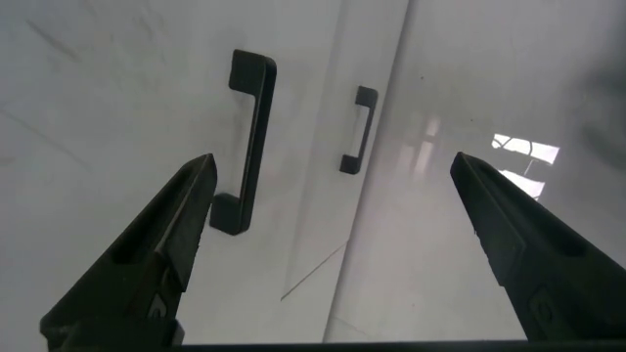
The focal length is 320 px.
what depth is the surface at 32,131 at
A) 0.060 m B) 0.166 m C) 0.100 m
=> C) 0.100 m
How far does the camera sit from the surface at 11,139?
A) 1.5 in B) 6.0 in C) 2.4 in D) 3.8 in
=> D) 3.8 in
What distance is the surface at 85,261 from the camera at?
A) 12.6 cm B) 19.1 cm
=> A) 12.6 cm
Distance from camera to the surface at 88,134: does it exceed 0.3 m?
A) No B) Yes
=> A) No
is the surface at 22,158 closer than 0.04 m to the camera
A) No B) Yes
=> A) No
